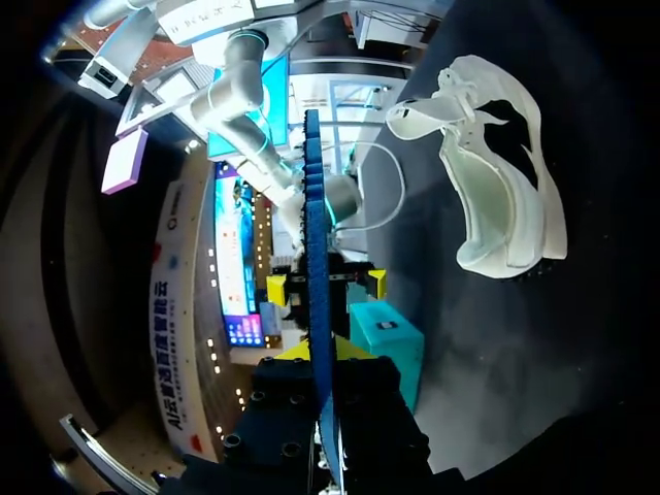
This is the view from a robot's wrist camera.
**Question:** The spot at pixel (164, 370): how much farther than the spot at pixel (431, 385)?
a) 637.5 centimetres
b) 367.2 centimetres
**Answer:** b)

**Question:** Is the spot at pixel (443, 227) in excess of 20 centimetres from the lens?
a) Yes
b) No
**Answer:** a)

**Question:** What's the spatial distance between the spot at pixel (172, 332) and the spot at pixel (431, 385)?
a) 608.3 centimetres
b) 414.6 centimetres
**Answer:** a)

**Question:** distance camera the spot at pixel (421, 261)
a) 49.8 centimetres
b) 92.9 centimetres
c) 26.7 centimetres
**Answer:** a)

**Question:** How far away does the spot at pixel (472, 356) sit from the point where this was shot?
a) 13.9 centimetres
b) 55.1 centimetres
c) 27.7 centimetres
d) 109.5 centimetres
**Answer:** c)

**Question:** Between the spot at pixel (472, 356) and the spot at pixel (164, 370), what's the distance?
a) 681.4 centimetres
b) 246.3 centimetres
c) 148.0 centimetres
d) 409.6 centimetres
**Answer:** a)

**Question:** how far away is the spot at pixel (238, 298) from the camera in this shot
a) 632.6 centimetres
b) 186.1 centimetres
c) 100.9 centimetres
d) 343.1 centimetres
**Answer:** a)

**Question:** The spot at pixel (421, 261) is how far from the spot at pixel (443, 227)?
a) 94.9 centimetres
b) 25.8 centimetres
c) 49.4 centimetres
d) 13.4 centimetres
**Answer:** d)

